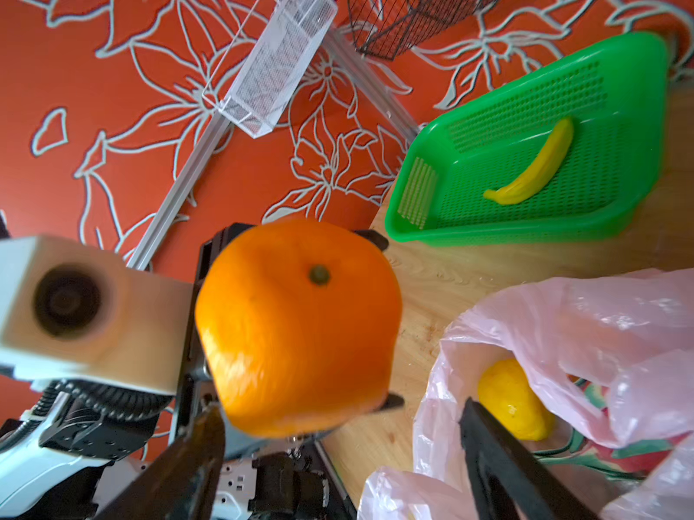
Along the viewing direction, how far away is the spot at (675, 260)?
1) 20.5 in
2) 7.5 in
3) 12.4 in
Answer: 3)
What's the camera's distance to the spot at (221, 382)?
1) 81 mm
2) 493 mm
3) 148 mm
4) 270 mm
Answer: 1)
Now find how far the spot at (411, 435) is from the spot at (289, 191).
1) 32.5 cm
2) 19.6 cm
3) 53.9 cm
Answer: 3)
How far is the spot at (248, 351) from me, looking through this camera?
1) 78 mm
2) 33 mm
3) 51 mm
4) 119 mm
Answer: 1)
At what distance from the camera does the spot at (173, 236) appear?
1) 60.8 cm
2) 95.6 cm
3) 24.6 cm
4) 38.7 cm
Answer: 1)
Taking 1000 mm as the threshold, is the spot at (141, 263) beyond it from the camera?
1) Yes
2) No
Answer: 2)
